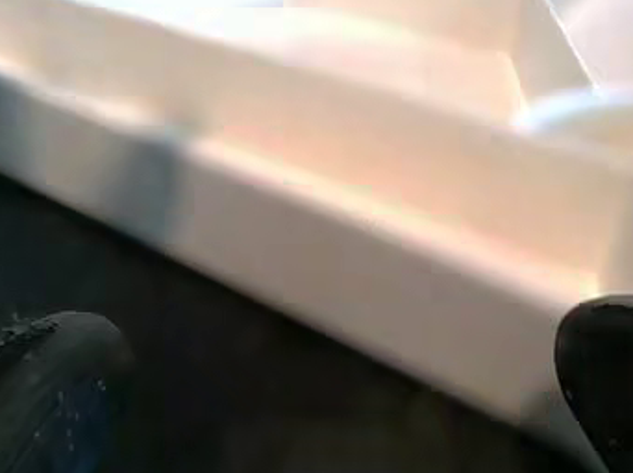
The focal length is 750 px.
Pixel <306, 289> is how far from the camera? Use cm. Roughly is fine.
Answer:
Approximately 15 cm.
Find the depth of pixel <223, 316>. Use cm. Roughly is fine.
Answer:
Approximately 17 cm.
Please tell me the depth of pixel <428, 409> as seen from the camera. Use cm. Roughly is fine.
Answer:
Approximately 15 cm.
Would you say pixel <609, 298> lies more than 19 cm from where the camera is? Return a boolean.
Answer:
False
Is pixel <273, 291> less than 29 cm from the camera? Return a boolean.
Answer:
True
